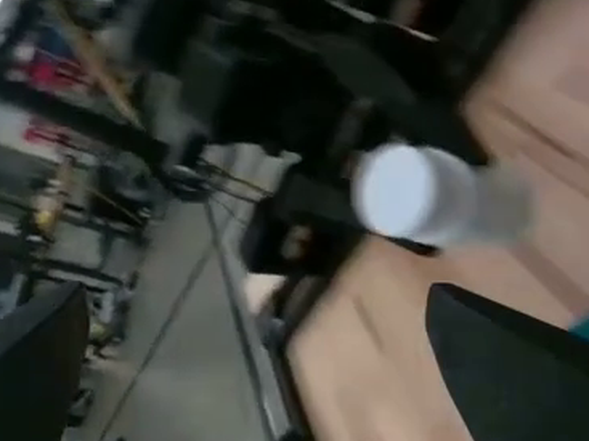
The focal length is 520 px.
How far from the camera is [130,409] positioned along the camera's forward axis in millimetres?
3581

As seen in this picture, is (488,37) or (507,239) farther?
(488,37)

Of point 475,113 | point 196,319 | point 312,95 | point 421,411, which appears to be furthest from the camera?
point 196,319

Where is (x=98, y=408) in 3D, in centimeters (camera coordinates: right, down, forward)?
(-161.3, 155.2, 409.1)

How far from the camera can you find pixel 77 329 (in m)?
0.09

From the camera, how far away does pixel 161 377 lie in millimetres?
3270

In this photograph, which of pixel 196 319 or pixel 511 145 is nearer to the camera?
pixel 511 145

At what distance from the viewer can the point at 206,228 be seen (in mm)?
3328

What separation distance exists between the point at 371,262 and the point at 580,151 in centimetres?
24.7

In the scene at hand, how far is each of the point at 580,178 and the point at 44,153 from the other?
4.49 metres

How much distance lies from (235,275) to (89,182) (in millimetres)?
1819

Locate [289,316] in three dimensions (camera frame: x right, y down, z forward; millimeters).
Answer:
(-10, 131, 716)

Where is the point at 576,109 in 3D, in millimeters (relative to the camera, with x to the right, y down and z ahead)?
(232, -93, 473)

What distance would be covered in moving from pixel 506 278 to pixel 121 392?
3834 millimetres

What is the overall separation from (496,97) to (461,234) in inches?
15.03

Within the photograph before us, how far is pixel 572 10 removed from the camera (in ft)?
1.66

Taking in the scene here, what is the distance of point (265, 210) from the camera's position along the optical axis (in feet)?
0.93

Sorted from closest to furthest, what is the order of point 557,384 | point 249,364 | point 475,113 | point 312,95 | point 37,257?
point 557,384 < point 312,95 < point 475,113 < point 249,364 < point 37,257

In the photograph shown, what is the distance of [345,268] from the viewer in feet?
2.20

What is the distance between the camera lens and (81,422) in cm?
424.9

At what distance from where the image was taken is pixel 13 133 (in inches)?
162.55

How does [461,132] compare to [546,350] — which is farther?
[461,132]
